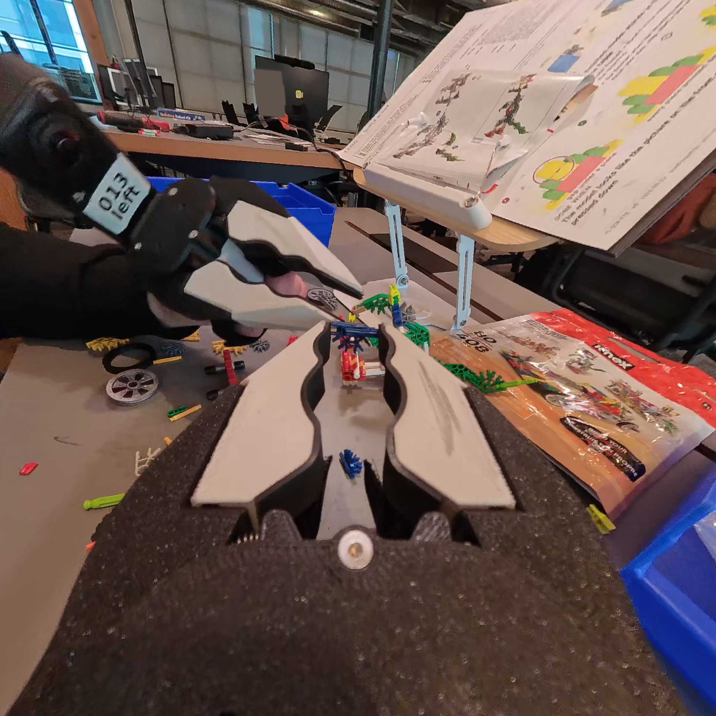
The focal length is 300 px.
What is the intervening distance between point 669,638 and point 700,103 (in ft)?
1.100

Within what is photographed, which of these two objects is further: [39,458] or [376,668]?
[39,458]

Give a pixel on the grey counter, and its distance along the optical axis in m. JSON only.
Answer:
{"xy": [58, 410], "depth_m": 0.252}

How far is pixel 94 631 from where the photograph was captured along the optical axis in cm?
4.5

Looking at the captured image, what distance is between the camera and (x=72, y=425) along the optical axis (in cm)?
24.4

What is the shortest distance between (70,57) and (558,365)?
7.091 metres

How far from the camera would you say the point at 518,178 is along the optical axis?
274 millimetres

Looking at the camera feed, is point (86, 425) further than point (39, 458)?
Yes

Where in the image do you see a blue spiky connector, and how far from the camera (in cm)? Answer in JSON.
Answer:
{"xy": [354, 335], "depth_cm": 15.1}

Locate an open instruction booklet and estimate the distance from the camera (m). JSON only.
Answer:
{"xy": [550, 128], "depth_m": 0.275}

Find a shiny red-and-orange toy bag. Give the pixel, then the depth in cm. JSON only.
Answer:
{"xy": [581, 387], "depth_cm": 35.4}

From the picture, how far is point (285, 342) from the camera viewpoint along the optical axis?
0.372m

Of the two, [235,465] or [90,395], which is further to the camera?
[90,395]

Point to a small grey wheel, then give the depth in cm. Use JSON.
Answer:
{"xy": [132, 386], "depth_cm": 27.7}

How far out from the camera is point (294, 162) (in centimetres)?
85.0

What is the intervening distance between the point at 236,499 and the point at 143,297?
0.974 ft

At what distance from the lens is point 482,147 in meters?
0.310

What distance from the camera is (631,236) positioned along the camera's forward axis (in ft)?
0.653

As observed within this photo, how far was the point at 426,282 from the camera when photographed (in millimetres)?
573

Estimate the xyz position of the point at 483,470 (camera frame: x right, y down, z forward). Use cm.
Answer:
(2.9, 2.6, 7.0)

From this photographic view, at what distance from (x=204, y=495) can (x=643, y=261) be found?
4.922 ft

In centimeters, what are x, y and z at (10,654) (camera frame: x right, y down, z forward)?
(-16.6, 14.2, 14.4)
